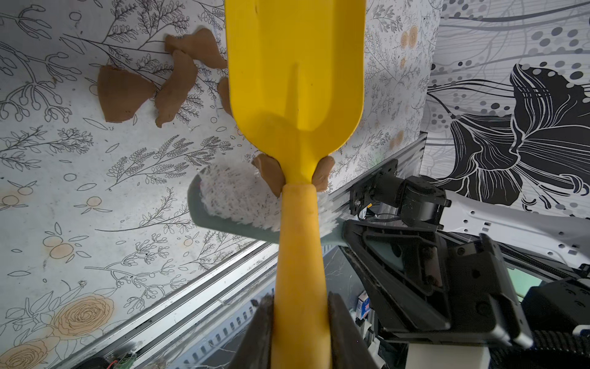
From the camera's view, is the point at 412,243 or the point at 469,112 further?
the point at 469,112

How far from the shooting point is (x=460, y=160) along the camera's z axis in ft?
2.112

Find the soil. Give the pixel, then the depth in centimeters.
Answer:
(119, 92), 15.2 centimeters

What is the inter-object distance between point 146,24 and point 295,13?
131 mm

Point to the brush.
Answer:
(236, 197)

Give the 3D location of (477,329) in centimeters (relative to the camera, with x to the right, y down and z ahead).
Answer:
(10.0, 7.6, 11.6)

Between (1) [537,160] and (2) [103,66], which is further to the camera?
(1) [537,160]

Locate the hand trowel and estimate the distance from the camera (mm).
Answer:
(297, 63), 113 mm

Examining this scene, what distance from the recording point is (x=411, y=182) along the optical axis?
42.0cm

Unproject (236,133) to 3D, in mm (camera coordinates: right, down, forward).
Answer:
(-70, -55, 234)

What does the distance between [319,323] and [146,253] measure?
0.680 feet

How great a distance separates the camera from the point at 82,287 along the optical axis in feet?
0.589

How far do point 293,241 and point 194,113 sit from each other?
0.173 metres

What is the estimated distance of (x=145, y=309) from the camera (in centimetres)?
22.2

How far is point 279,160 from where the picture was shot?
0.110 m

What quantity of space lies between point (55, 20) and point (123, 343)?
268 mm

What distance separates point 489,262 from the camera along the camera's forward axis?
13.3 centimetres

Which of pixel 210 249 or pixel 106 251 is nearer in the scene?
pixel 106 251

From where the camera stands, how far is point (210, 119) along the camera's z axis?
212 millimetres

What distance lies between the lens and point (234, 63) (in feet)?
0.345
